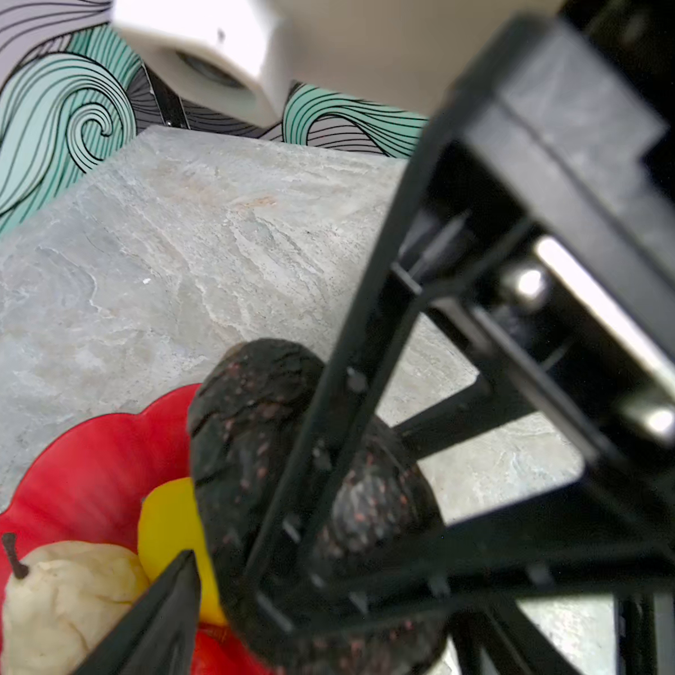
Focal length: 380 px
How much reach is still needed along the approach axis to get level with the smooth yellow lemon at 169,523? [centimetres]
Answer:
7.9 cm
How far left or right of the fingertips is the smooth yellow lemon at 169,523? [centimetres]
Answer:
8.3 cm to the left
